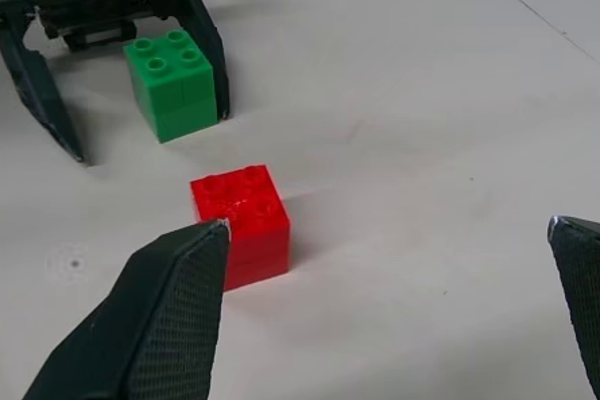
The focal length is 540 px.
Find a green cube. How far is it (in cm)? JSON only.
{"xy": [171, 73], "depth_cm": 23.5}
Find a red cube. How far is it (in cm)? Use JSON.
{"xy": [243, 197], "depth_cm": 19.6}
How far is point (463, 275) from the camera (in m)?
0.225
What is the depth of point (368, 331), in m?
0.203
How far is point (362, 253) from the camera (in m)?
0.226
